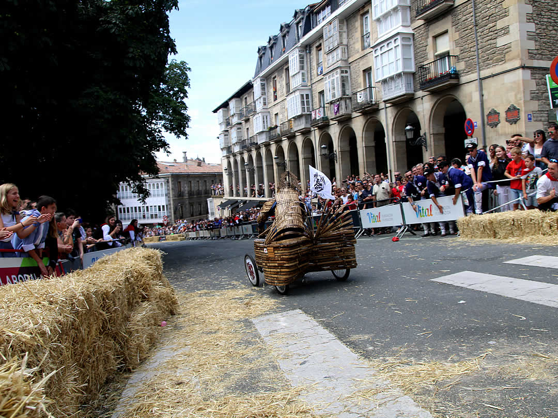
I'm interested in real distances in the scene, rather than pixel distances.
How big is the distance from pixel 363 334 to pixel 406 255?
18.0 ft

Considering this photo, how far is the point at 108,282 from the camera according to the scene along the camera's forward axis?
4598 millimetres

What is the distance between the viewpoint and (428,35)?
2353 centimetres

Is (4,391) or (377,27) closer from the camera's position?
(4,391)

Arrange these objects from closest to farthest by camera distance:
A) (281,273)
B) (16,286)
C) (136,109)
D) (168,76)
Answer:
(16,286) → (281,273) → (136,109) → (168,76)

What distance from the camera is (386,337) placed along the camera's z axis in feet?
14.9

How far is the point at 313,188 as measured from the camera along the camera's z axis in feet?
29.6

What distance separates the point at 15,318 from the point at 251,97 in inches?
2280

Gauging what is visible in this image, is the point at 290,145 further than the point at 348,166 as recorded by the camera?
Yes

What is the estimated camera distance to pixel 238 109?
63594mm

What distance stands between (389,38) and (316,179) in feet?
64.8

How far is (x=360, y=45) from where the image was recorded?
1202 inches

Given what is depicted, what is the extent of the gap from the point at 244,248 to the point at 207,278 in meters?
8.02

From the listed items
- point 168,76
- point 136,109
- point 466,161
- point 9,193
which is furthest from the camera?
point 168,76

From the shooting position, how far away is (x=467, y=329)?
4469 millimetres

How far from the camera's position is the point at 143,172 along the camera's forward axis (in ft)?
93.0

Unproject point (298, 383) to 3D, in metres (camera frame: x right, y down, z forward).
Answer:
(0.17, 1.52, 3.70)

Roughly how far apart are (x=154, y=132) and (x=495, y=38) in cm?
2074

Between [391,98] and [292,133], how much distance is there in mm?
16587

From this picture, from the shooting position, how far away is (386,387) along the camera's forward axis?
3.43 m

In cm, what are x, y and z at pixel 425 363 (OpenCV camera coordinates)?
(129, 136, 375)

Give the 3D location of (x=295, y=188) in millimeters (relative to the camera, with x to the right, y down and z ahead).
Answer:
(321, -402, 8383)

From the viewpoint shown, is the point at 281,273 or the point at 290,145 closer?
the point at 281,273
